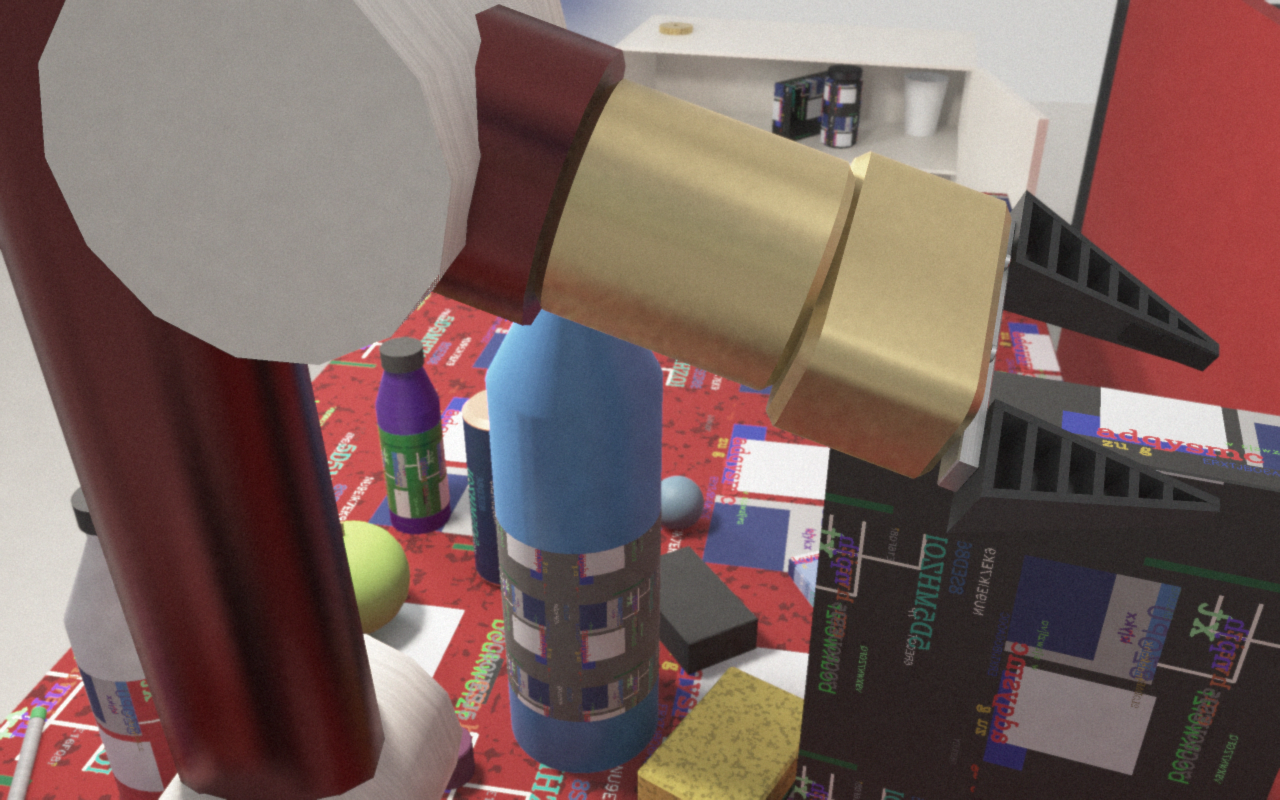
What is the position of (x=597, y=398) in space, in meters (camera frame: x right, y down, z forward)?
(-0.020, -0.001, 0.519)

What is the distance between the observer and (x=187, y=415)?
1.130 ft

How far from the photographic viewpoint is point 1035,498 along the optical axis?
0.914 ft

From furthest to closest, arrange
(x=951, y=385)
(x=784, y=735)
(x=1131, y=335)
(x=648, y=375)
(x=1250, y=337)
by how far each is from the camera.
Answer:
(x=1250, y=337) > (x=784, y=735) > (x=648, y=375) > (x=1131, y=335) > (x=951, y=385)

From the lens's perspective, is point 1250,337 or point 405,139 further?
point 1250,337

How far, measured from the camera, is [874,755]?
493mm

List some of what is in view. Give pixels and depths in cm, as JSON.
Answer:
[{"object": "bottle", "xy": [578, 539], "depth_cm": 55.1}, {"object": "box", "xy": [701, 614], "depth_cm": 71.1}]

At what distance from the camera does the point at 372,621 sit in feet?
2.312

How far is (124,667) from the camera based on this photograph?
1.696 ft

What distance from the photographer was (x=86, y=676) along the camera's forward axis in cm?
52.7

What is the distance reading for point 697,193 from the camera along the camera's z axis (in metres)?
0.282

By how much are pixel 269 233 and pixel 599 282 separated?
83 millimetres

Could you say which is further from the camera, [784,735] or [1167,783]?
[784,735]

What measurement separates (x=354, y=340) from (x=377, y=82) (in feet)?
0.222

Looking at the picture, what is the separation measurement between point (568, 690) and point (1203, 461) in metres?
0.344

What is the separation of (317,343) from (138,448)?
98 mm

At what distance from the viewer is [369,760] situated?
452 millimetres

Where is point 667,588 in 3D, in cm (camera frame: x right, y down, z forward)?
(1.8, 12.4, 73.3)
